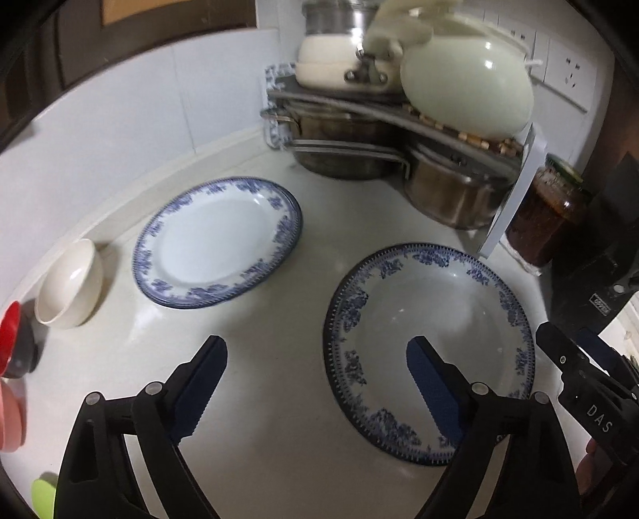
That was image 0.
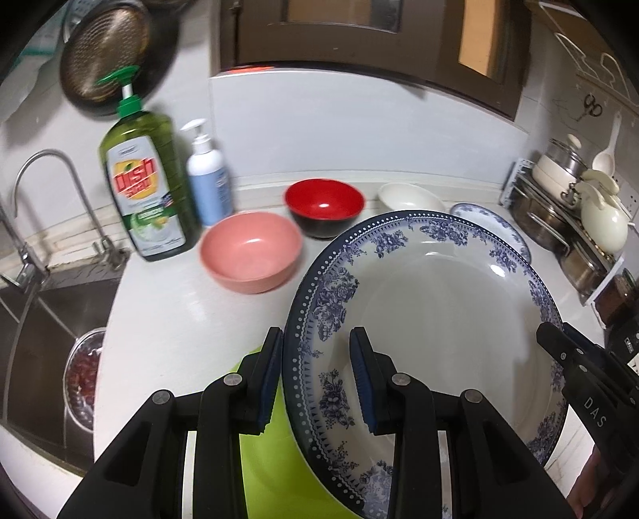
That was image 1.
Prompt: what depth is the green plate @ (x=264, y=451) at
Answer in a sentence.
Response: Looking through the camera, the green plate @ (x=264, y=451) is about 6.8 inches away.

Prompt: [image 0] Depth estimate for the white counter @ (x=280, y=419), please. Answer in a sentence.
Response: In camera coordinates, the white counter @ (x=280, y=419) has a depth of 6.2 inches.

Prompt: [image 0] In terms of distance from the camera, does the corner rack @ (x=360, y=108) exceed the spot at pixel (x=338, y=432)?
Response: yep

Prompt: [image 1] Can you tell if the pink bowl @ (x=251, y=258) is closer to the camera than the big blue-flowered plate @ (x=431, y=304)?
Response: nope

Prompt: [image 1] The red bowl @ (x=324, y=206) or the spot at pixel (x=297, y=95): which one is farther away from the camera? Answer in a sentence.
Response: Of the red bowl @ (x=324, y=206) and the spot at pixel (x=297, y=95), the more remote from the camera is the red bowl @ (x=324, y=206).

